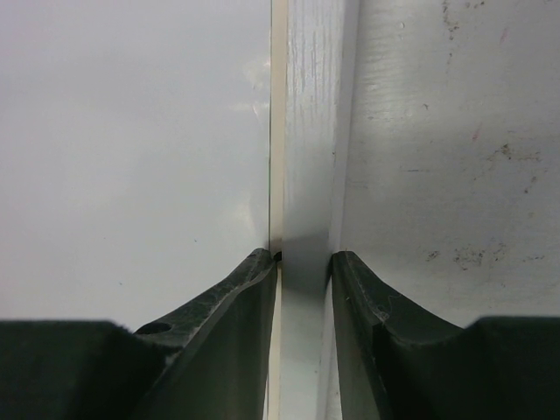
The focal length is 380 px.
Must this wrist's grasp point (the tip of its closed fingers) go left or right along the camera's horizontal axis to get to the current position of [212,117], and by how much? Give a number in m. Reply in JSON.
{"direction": "left", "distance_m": 0.037}

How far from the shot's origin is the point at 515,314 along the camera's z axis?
151 millimetres

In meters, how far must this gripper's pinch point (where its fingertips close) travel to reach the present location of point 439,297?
0.062

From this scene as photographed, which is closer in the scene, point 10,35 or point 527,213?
point 527,213

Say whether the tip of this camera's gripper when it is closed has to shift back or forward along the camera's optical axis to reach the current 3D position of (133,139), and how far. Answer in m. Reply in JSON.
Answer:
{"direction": "forward", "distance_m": 0.027}

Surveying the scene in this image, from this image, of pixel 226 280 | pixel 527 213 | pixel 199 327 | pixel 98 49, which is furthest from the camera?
pixel 98 49

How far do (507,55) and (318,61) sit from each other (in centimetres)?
6.3

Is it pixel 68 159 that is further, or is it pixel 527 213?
pixel 68 159

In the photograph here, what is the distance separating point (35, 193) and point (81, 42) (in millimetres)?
86

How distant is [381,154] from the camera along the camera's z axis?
143 mm

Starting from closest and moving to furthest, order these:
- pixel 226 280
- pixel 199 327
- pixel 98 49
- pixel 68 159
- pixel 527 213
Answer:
1. pixel 199 327
2. pixel 226 280
3. pixel 527 213
4. pixel 98 49
5. pixel 68 159

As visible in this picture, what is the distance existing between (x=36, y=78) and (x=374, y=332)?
190mm

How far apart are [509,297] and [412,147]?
0.239 ft

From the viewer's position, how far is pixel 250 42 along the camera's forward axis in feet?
0.473

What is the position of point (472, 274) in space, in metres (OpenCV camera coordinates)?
(0.078, 0.026, 0.147)

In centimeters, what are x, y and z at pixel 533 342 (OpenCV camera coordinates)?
(2.1, 1.1, 3.0)

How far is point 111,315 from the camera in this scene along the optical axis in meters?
0.221

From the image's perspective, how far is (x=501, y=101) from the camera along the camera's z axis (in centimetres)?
12.3

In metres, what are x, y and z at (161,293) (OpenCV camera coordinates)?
(-0.061, 0.044, 0.203)

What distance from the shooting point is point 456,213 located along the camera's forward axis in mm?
141

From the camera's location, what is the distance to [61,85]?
17.8cm

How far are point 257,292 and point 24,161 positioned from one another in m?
0.167

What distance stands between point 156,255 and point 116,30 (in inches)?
4.04

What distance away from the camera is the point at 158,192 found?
18.2 cm

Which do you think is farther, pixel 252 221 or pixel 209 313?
pixel 252 221

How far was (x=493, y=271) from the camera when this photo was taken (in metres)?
0.144

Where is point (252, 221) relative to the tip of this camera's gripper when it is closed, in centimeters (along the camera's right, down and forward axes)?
(-2.1, -1.3, 2.2)
